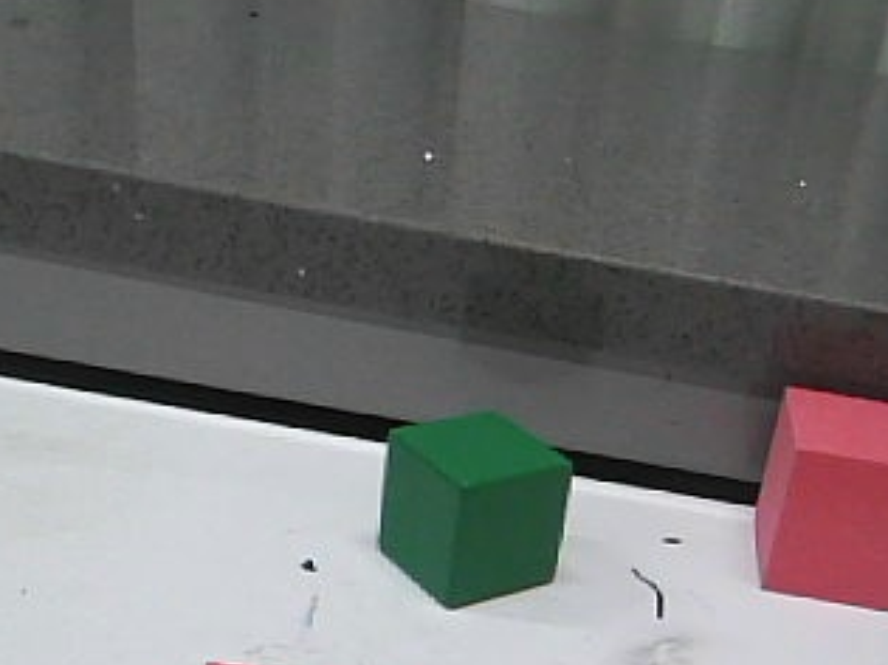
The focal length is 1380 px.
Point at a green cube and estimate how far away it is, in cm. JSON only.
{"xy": [475, 486], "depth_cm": 46.0}
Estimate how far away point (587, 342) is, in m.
0.565
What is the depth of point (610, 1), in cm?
115.6
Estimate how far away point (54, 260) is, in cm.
57.1
